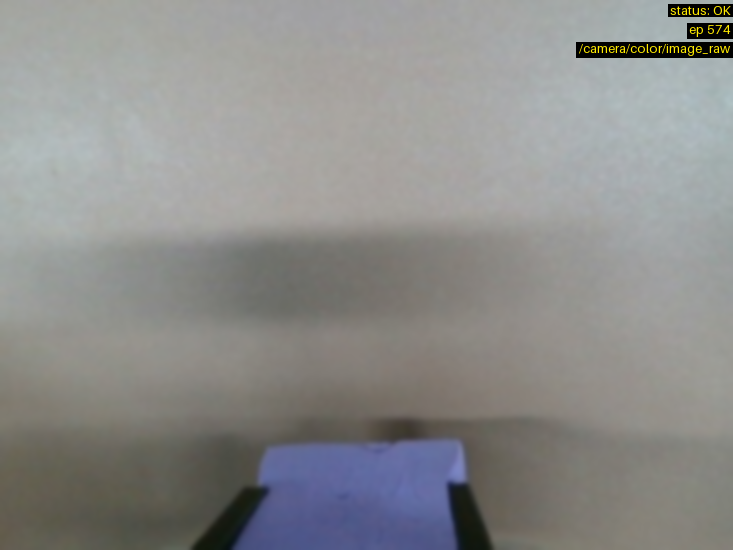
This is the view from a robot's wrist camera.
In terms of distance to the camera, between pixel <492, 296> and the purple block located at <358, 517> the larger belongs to pixel <492, 296>.
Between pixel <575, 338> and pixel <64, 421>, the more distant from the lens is pixel <64, 421>.
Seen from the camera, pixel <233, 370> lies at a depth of 213mm.
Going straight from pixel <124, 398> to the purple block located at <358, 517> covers 125mm.
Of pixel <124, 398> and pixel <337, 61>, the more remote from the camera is pixel <124, 398>.
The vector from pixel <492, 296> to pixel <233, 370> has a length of 96mm.
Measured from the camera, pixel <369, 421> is 204mm away.
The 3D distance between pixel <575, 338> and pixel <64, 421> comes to 194mm.
